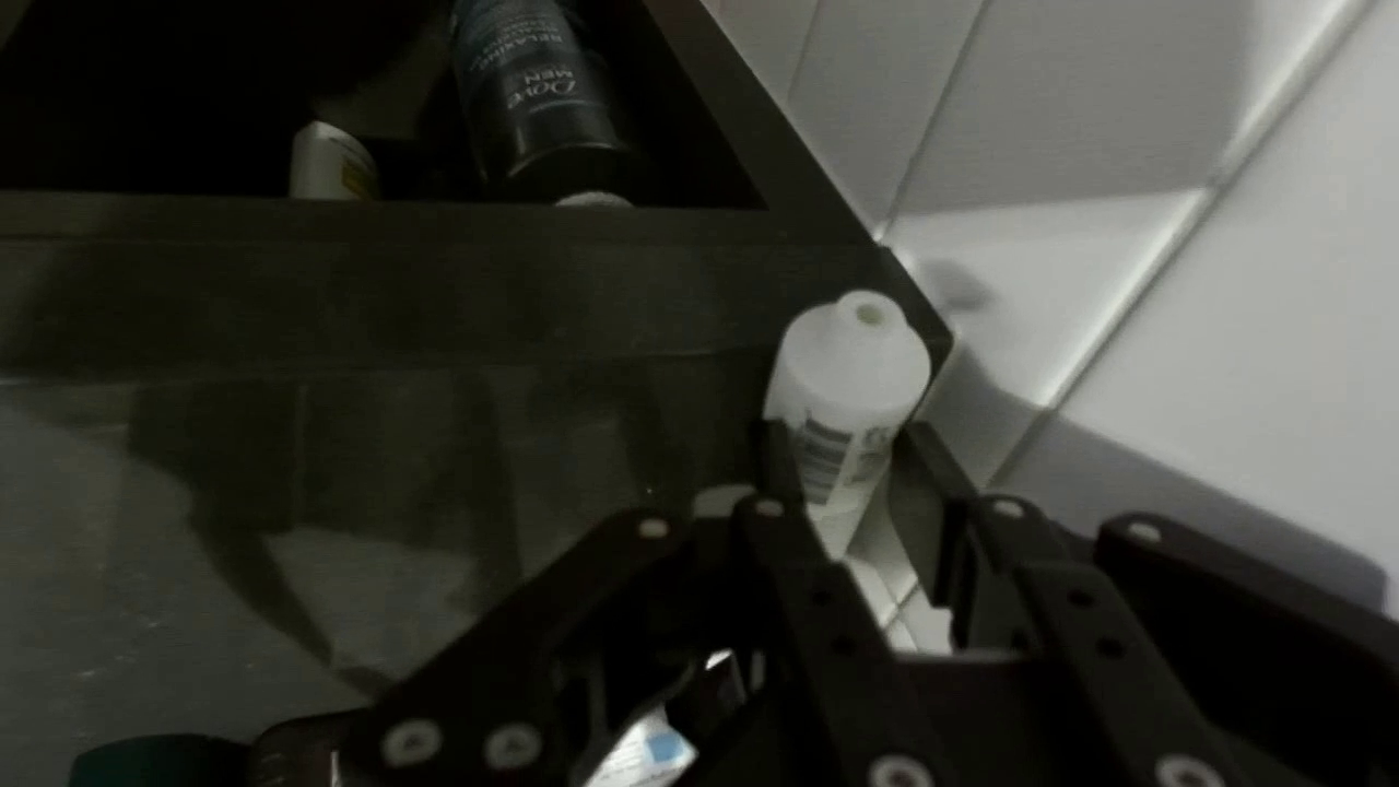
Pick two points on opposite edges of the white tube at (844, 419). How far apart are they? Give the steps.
Actual span ≈ 2.8 cm
Edge pixels: (769, 383), (892, 442)
Span in the image = √((892 - 769)² + (442 - 383)²) = 136 px
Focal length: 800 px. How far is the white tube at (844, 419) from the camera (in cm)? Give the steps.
Depth = focal length · actual span / span in the image = 800 · 2.8 / 136 = 16.5 cm
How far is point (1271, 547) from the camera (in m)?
0.13
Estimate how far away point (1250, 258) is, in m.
0.13
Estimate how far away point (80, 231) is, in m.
0.15
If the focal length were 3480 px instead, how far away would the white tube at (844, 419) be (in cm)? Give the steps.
Depth = focal length · actual span / span in the image = 3480 · 2.8 / 136 = 71.6 cm
